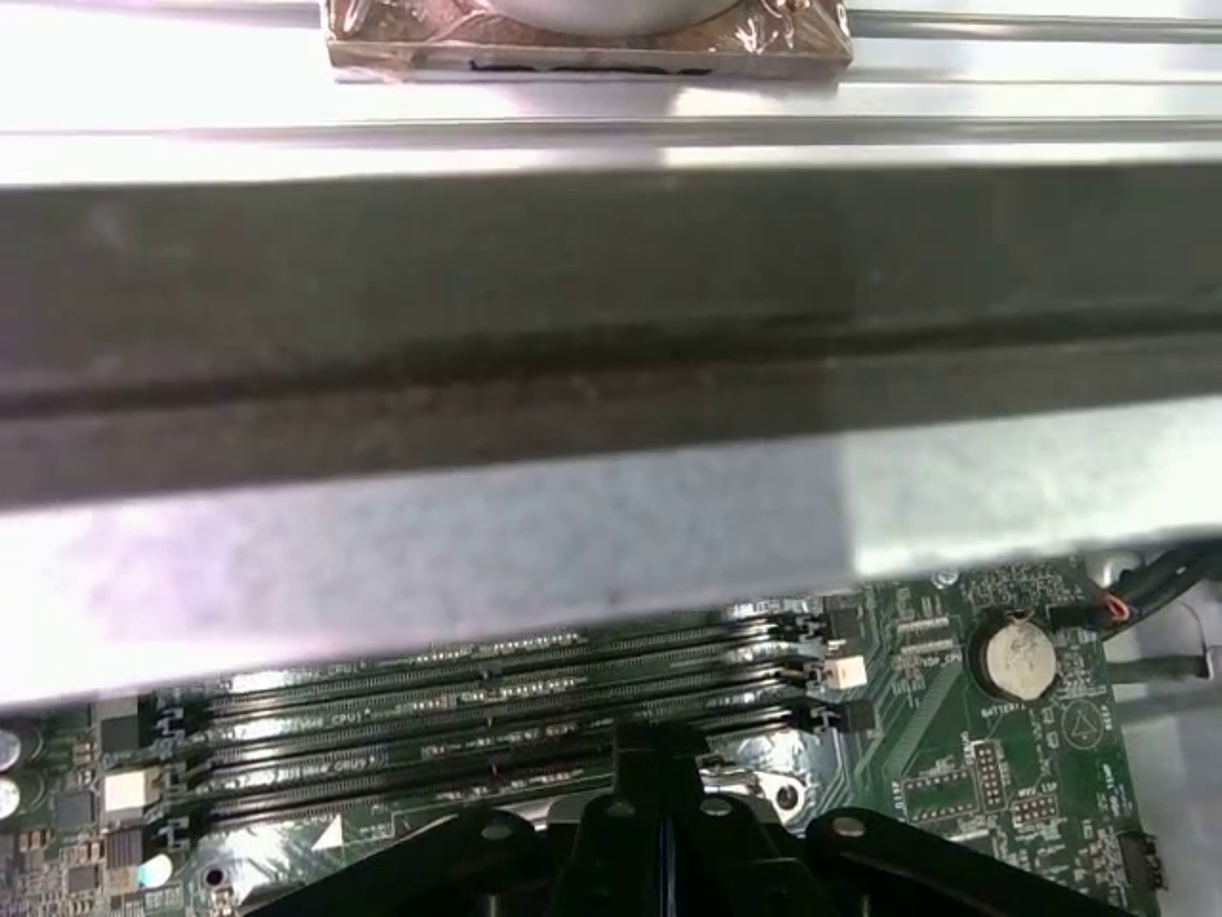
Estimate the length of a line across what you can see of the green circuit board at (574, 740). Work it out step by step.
True span ≈ 25.6 cm
Endpoints: (42, 740), (1121, 740)
Span in pixels = 1121 - 42 = 1079 px
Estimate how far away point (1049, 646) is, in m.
0.19
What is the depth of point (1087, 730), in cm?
19.6
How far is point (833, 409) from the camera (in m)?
0.03
